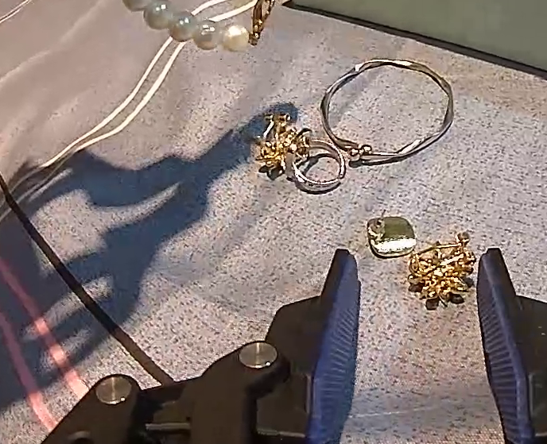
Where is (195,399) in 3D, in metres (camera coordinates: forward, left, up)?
(0.075, 0.014, -0.029)

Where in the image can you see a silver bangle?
(389,117)

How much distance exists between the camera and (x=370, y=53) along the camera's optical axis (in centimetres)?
19.6

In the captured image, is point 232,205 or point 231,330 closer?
point 231,330

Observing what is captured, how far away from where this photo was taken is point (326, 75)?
19.4 centimetres

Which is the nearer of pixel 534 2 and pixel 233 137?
pixel 534 2

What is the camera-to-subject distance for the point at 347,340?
0.10m

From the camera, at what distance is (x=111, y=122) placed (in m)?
0.22

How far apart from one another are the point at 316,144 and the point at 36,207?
0.410ft

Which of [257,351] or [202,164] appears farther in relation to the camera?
[202,164]

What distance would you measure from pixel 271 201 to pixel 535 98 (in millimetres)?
100

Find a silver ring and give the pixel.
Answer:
(342, 167)

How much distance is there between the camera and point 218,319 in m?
0.14

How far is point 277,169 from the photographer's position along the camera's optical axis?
0.17m

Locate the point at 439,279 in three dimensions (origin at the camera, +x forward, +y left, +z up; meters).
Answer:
(0.126, -0.044, -0.016)

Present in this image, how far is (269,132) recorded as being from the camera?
0.589ft

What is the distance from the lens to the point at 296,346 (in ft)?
0.29

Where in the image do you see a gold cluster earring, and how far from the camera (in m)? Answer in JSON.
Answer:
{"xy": [438, 272], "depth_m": 0.127}

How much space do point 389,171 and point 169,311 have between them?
0.273 feet

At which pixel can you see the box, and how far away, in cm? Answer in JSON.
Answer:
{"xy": [480, 5], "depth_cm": 15.8}

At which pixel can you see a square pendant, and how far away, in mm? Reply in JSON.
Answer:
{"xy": [390, 237], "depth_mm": 139}

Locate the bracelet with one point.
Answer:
[162, 5]

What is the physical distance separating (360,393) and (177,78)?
169 mm
